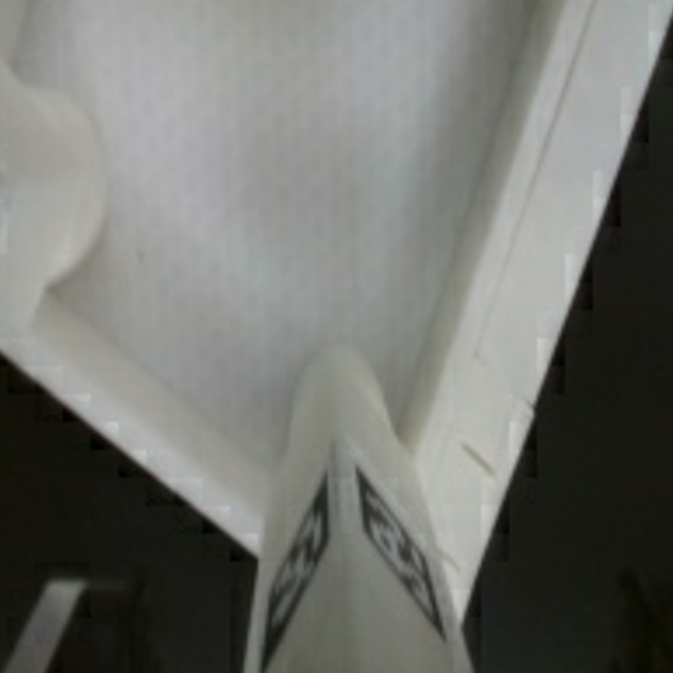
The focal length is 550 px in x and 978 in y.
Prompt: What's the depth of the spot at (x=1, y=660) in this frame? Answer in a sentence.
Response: From the viewpoint of this photo, the spot at (x=1, y=660) is 201 mm away.

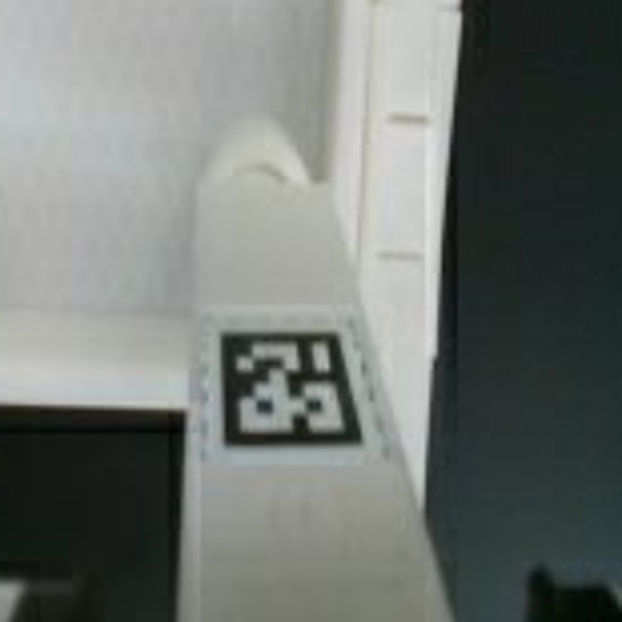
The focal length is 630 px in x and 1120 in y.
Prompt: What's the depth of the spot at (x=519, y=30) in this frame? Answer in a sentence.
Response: From the viewpoint of this photo, the spot at (x=519, y=30) is 195 mm away.

